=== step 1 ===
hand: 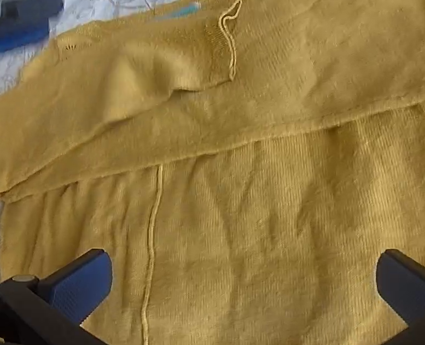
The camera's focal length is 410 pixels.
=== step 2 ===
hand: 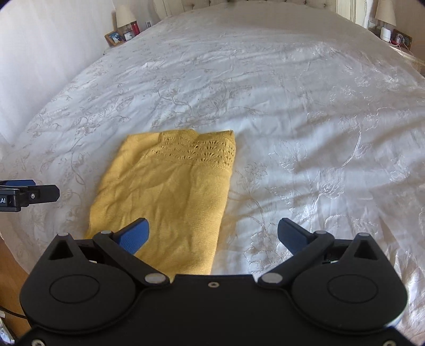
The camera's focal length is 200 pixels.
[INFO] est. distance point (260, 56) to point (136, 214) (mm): 593
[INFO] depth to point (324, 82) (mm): 409
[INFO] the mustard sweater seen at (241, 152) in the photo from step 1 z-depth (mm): 241
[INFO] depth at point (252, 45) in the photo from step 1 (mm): 266
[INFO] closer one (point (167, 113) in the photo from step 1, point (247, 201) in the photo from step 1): point (247, 201) in the photo from step 1
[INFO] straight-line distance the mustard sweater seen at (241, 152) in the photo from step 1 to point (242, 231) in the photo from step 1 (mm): 48
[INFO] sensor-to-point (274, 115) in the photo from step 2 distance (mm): 355
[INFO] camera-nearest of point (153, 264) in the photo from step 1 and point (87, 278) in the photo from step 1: point (87, 278) in the photo from step 1
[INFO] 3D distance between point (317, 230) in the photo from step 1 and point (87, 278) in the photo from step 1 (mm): 124
